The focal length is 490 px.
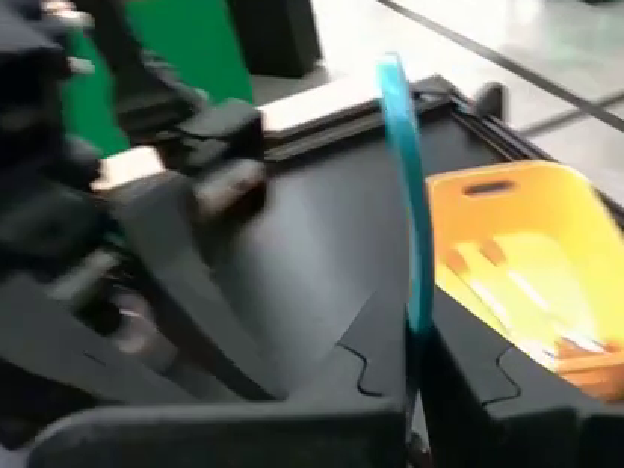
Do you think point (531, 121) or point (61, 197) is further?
point (531, 121)

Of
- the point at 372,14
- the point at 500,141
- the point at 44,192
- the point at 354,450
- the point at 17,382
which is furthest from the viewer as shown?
the point at 372,14

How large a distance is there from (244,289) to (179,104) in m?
0.193

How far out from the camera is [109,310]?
179 mm

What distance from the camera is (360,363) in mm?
71

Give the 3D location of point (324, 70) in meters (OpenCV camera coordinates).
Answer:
(0.069, -0.848, 2.553)

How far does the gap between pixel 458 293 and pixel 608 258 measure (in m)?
0.128

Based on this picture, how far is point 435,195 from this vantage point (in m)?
0.453

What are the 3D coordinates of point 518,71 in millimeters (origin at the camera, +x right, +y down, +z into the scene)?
(1021, -802, 2328)

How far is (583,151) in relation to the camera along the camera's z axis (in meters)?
1.753

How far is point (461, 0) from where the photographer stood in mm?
3220

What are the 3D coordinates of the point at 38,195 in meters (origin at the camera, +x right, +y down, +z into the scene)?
(-0.086, -0.012, 0.164)

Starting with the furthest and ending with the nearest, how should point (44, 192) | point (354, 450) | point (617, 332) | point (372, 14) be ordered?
point (372, 14), point (617, 332), point (44, 192), point (354, 450)

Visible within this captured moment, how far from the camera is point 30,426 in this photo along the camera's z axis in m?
0.149

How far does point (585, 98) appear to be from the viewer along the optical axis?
6.579 ft

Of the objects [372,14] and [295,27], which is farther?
[372,14]

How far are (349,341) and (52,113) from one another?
124mm

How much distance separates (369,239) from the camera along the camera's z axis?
537 mm

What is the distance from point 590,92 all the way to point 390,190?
1919 millimetres

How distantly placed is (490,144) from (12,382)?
1.895ft

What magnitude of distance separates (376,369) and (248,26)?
2.532 m

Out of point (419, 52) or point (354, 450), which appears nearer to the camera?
point (354, 450)

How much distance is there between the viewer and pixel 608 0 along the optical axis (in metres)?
2.771
